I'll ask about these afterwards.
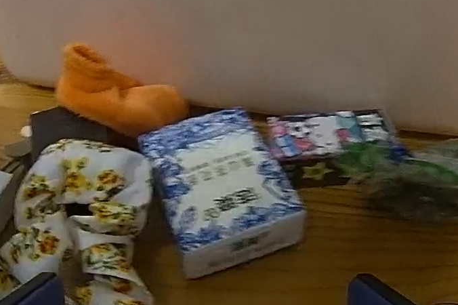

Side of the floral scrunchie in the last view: left.
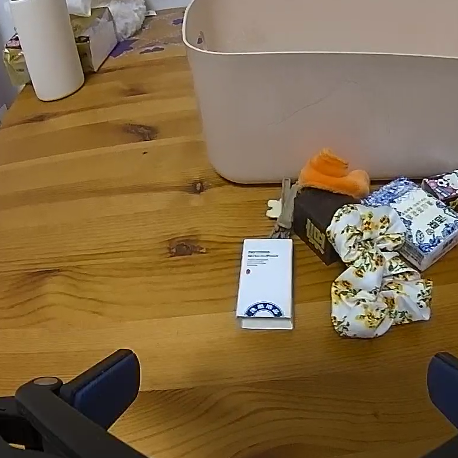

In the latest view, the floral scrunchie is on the right.
